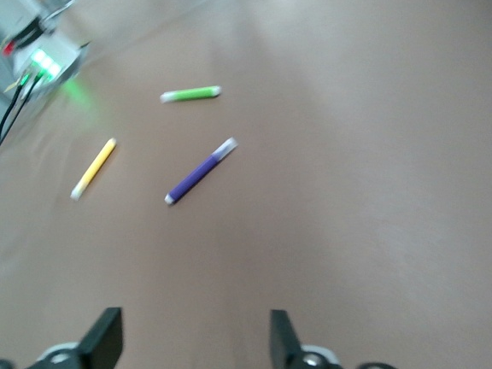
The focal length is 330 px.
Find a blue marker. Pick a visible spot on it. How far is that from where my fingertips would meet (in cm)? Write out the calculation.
Where the fingertips would meet: pixel (198, 323), depth ≈ 16.4 cm
Blue marker: pixel (173, 196), depth ≈ 48.1 cm
Forward = object depth − fingertip depth = 48.1 − 16.4 = 31.7 cm
Right of the fingertips ≈ -5.7 cm
Down from the fingertips ≈ -6.9 cm
Distance = √(forward² + right² + down²) = √(31.7² + (-5.7)² + (-6.9)²) = 32.9 cm
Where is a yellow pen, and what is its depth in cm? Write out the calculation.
Pixel: (109, 146)
Opposite edges: (72, 198), (114, 139)
Apparent span = √((114 − 72)² + (198 − 139)²) = 72 px
Real span ≈ 13.9 cm
Depth = focal length × real span ÷ apparent span = 330 × 13.9 ÷ 72 = 63.7 cm
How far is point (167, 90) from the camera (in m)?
0.672
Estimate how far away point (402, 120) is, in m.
0.387
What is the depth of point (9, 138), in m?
0.938
